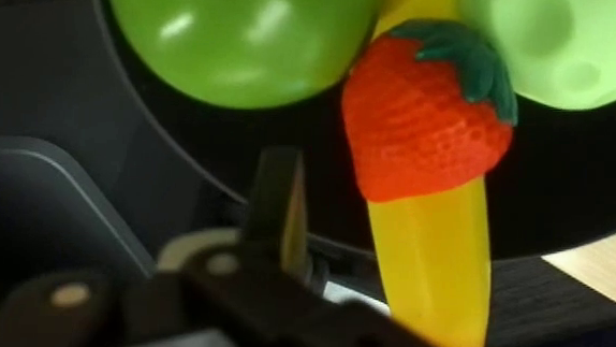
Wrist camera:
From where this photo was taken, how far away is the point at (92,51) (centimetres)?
122.2
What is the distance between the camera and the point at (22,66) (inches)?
48.9
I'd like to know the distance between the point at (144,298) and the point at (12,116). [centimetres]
110.4
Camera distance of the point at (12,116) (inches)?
45.1
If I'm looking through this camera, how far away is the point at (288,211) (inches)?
5.1
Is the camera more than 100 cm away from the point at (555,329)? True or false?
true
